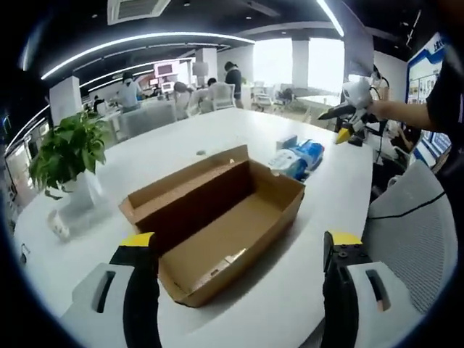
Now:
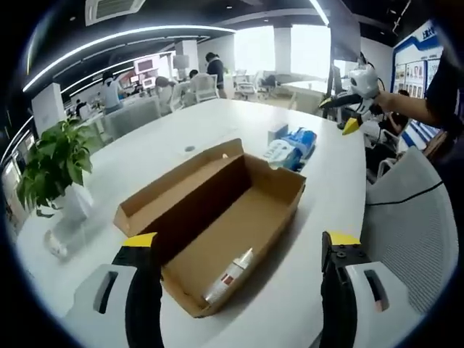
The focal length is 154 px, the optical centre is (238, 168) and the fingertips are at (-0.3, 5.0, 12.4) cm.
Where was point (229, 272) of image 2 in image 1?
[219, 268]
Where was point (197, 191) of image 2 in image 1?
[200, 190]
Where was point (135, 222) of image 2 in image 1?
[141, 213]
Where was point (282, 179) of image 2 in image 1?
[283, 186]
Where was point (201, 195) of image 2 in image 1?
[205, 195]
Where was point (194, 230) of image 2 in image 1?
[194, 226]
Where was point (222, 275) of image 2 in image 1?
[213, 269]
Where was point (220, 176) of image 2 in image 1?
[223, 178]
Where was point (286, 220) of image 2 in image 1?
[279, 223]
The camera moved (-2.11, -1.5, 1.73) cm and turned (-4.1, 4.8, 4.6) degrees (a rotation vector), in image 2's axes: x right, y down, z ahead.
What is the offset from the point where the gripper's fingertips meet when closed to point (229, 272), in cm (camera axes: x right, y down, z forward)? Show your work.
Match in image 1: (219, 268)
Lens distortion: too large to triangulate
Estimated depth ≈ 19.8 cm
Right of the camera ≈ -1.4 cm
Down from the camera ≈ 16.1 cm
Offset = (right, down, depth) − fingertips = (-1.4, 16.1, 19.8) − (-0.3, 5.0, 12.4) = (-1.1, 11.1, 7.4) cm
Would closing now pinch that exact spot? no
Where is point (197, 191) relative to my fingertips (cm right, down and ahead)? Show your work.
Match in image 1: (200, 190)
Lens distortion: small
Without the rotation = (200, 190) rotated by (4.1, -4.8, -4.6) degrees = (188, 183)
Disparity in x = 188 − 197 = -9 px, too small to triangulate
Estimated depth ≈ 26.8 cm
Right of the camera ≈ -7.4 cm
Down from the camera ≈ 4.0 cm
Offset = (right, down, depth) − fingertips = (-7.4, 4.0, 26.8) − (-0.3, 5.0, 12.4) = (-7.1, -1.0, 14.4) cm
Would closing now pinch that exact spot? no
